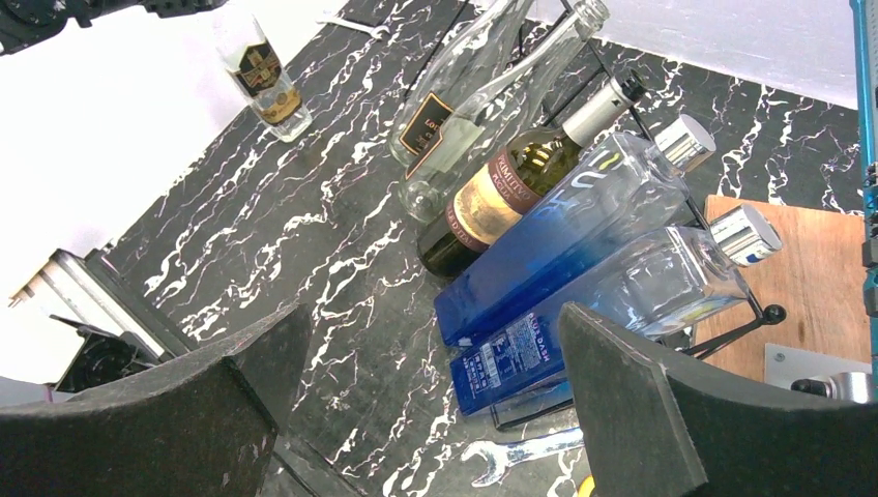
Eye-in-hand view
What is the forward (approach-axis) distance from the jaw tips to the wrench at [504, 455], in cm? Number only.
5.5

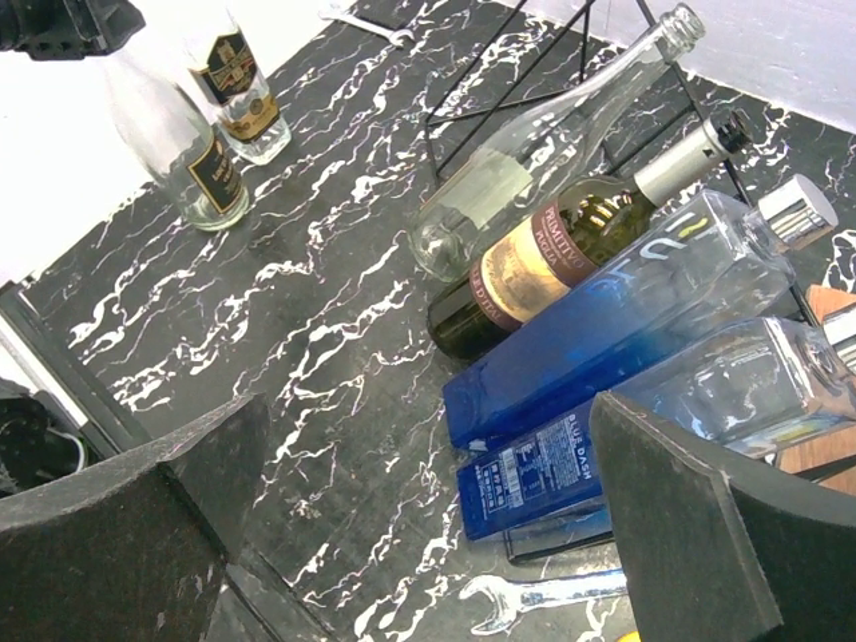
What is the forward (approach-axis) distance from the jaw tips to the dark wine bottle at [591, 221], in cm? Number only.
24.1

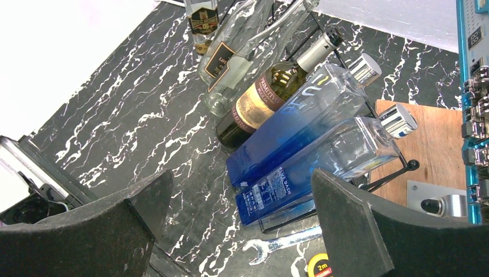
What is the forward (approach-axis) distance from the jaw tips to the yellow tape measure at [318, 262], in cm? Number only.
3.0

